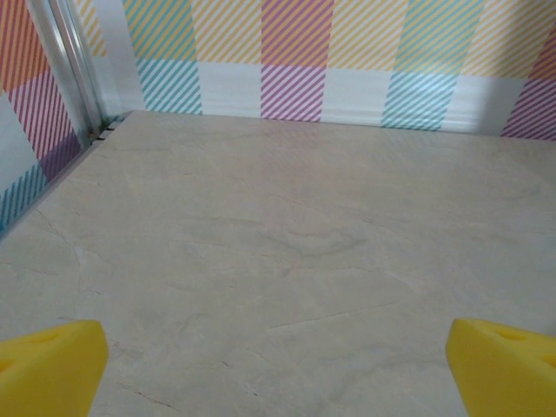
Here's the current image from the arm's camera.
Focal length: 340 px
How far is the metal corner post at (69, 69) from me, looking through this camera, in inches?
18.0
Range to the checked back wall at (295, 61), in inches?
17.8
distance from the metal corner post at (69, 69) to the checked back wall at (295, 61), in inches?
12.1
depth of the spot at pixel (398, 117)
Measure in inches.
19.2
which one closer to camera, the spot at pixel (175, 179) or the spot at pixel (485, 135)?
spot at pixel (175, 179)
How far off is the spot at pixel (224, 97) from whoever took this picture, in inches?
19.3
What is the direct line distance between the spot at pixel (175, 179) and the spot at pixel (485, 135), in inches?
16.7
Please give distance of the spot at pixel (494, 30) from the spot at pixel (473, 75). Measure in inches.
2.1
